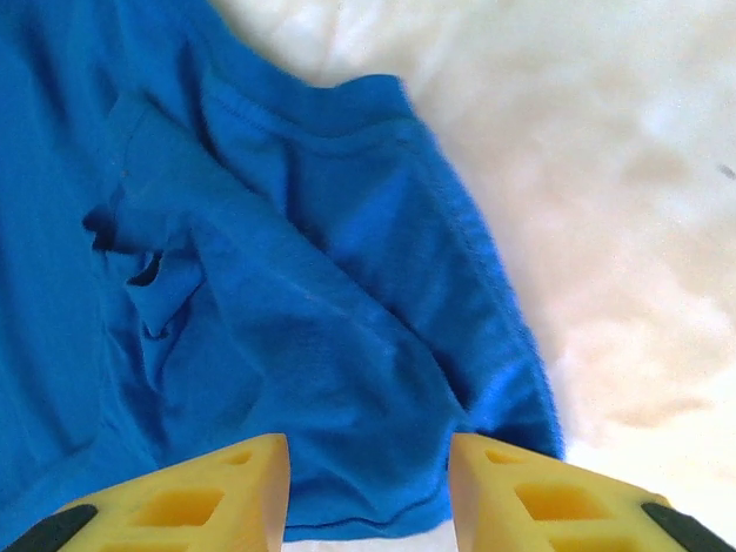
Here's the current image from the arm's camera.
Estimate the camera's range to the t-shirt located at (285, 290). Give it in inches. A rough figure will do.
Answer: 6
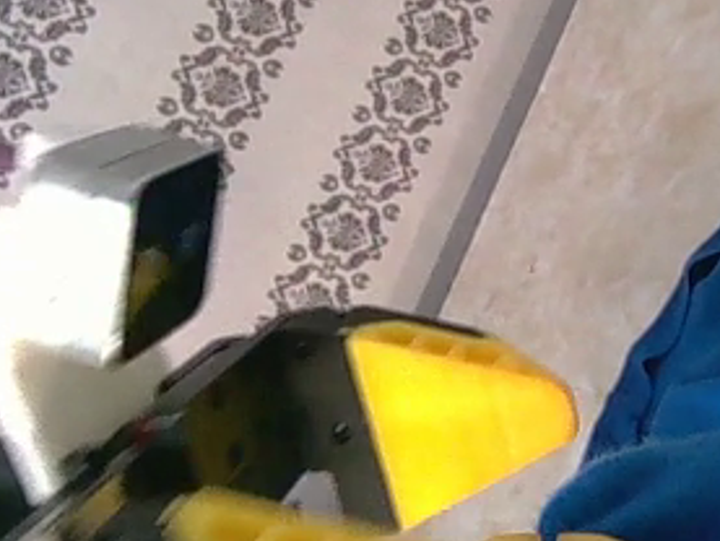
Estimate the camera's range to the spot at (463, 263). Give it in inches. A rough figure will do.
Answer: 30
